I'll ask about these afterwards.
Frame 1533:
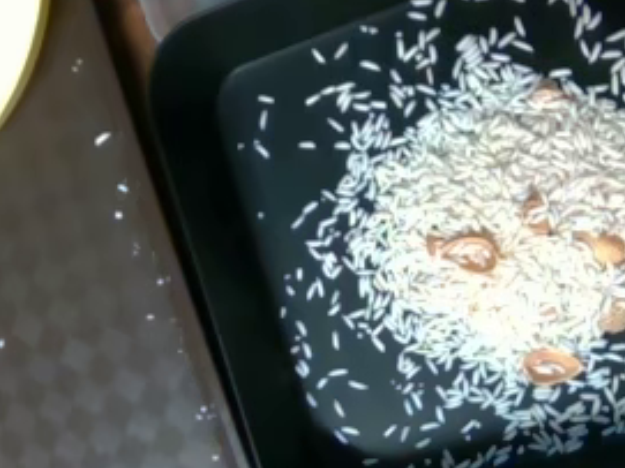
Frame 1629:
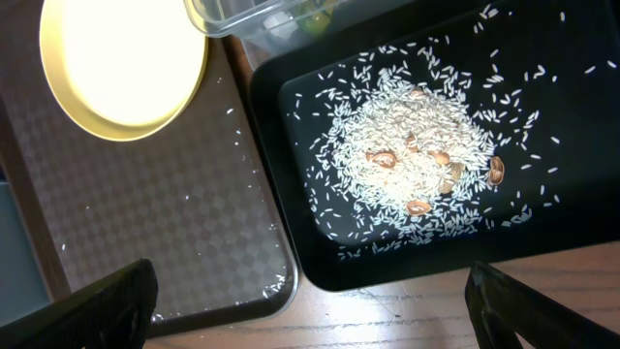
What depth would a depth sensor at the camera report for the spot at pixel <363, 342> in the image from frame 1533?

0.273 m

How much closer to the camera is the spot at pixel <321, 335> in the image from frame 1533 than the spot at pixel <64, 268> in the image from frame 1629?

0.085 m

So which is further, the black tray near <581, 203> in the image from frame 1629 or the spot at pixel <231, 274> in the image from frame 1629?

the spot at pixel <231, 274> in the image from frame 1629

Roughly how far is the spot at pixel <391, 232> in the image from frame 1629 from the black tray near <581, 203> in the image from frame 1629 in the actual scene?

0.138 m

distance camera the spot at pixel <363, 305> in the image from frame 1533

0.272 m

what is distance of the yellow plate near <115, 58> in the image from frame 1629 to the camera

0.311 m

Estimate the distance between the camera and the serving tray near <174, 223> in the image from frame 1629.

0.319 m

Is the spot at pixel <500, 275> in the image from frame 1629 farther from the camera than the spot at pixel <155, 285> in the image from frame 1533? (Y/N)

N

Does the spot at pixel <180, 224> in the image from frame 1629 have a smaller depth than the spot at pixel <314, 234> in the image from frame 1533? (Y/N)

N

